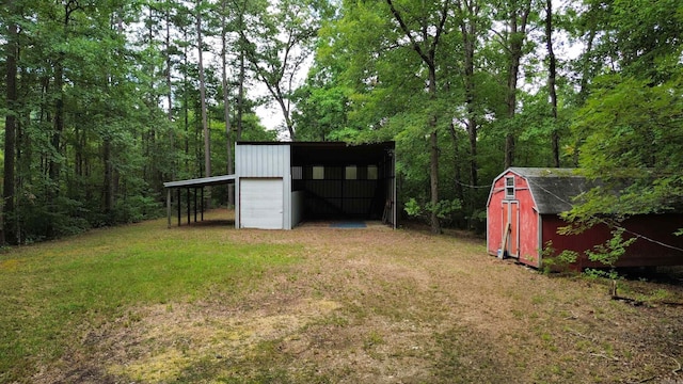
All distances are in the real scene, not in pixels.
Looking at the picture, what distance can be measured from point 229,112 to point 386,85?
1845 cm

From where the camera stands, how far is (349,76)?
1572 centimetres

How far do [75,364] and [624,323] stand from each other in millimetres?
7492

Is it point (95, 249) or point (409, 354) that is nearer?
point (409, 354)

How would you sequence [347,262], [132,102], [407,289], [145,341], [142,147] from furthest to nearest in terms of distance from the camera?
1. [142,147]
2. [132,102]
3. [347,262]
4. [407,289]
5. [145,341]

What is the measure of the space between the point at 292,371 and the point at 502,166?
16.1 m

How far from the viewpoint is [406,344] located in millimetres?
4723

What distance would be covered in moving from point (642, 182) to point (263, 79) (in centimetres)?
2786

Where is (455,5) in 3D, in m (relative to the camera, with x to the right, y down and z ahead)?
(4.73, -7.76, 15.03)

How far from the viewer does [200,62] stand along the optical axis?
2598 cm

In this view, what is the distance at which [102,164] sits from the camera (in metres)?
21.0

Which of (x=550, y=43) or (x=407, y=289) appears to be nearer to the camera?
(x=407, y=289)

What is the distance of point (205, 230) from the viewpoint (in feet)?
50.9

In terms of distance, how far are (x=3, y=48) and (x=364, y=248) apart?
499 inches

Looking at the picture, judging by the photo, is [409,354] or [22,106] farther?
[22,106]

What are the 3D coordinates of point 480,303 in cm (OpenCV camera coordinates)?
(246, 197, 638)

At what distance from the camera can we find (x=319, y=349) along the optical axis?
180 inches

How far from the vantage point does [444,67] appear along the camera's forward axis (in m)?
15.7

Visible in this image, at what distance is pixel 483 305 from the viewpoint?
6246mm

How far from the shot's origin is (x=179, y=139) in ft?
94.0

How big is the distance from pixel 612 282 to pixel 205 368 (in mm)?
8221

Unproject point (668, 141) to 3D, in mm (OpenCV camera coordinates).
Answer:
(3890, -603, 4293)

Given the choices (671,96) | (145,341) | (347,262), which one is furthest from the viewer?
(347,262)
